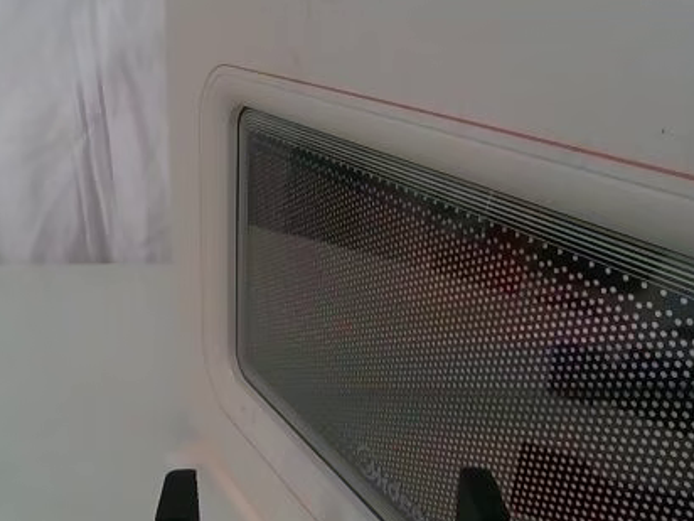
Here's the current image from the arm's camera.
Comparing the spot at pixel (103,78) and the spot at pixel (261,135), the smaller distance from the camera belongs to the spot at pixel (261,135).
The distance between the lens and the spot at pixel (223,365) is 320mm.
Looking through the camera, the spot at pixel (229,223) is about 286mm away.
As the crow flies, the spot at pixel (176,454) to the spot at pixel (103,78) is 400mm.
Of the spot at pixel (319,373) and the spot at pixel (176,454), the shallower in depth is the spot at pixel (319,373).
